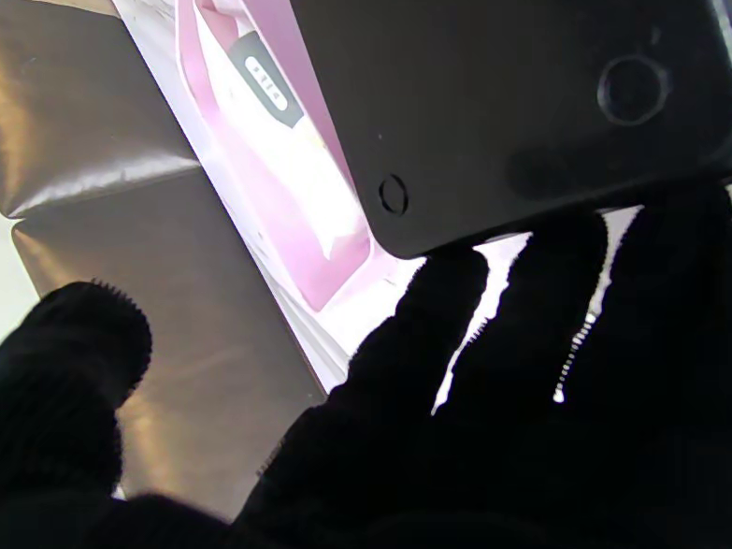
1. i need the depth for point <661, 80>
about 6.8 cm
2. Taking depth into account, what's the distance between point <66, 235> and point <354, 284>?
about 38.1 cm
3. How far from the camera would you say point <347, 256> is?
about 22.5 cm
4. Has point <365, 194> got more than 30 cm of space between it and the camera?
no
